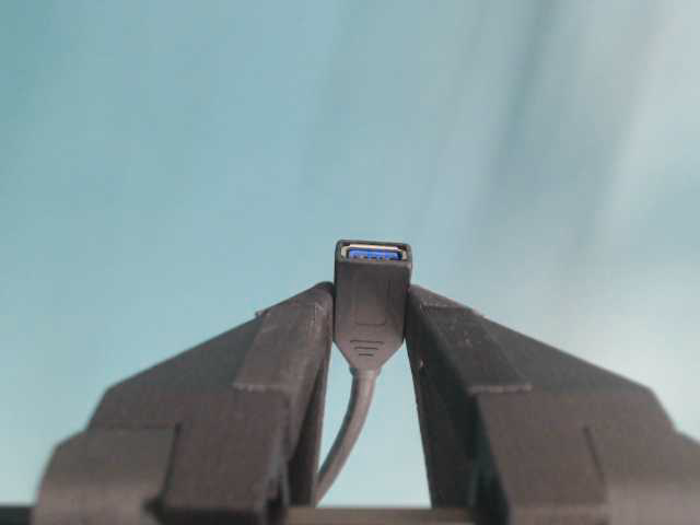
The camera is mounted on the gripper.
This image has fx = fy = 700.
Next, the distance between the socket at (372, 291) and point (491, 292).
Answer:
approx. 9.4 inches
Say the depth of the socket at (372, 291).
Answer:
approx. 6.1 inches
Distance, point (551, 33) to point (419, 214)?
Answer:
approx. 4.9 inches
Distance of point (48, 404) relative to point (384, 205)?
Answer:
approx. 7.4 inches
From where this photo was taken, how far away is point (322, 43)?
Answer:
approx. 13.6 inches
how far apart point (618, 107) and point (322, 43)
Answer:
approx. 6.9 inches
